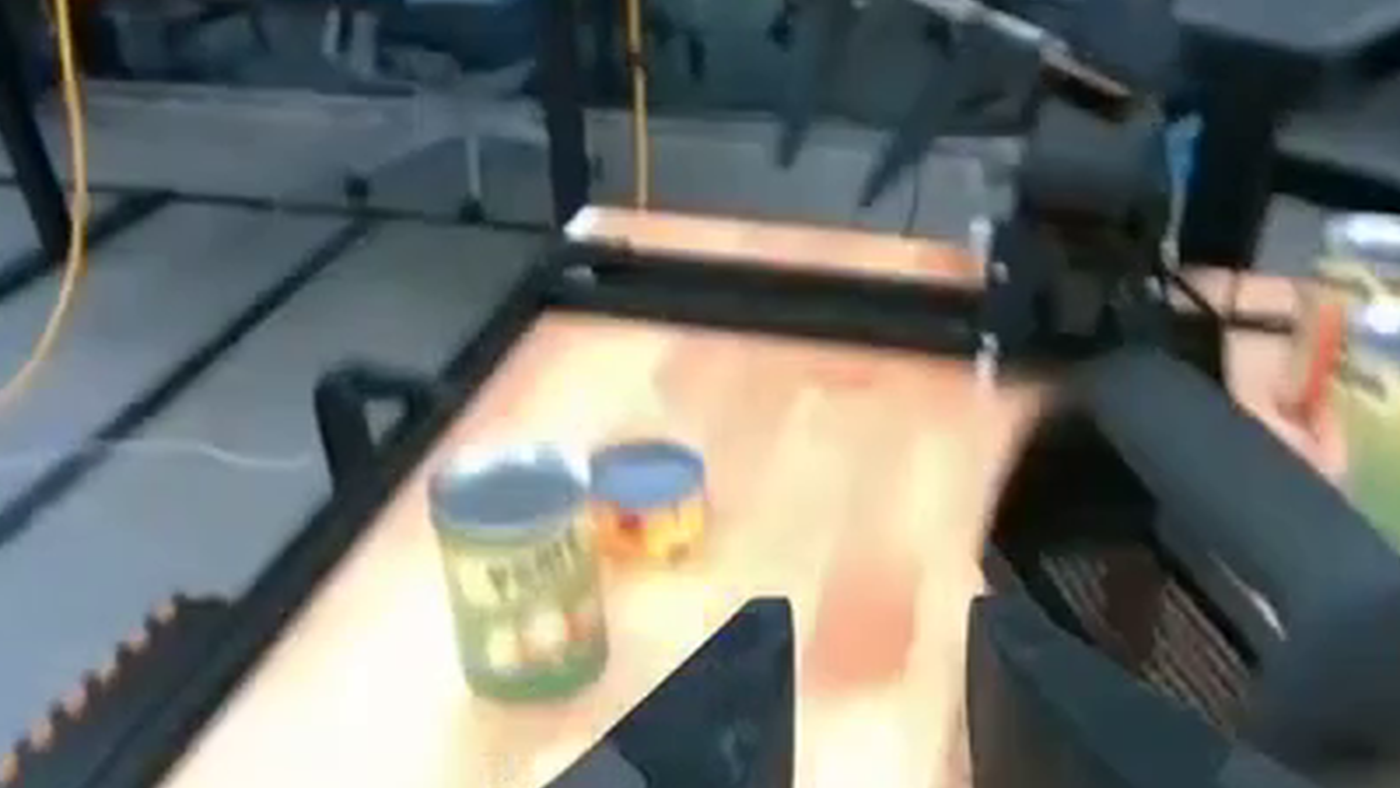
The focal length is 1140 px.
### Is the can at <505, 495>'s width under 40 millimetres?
no

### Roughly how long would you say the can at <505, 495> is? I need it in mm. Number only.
109

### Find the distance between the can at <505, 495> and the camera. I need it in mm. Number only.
459

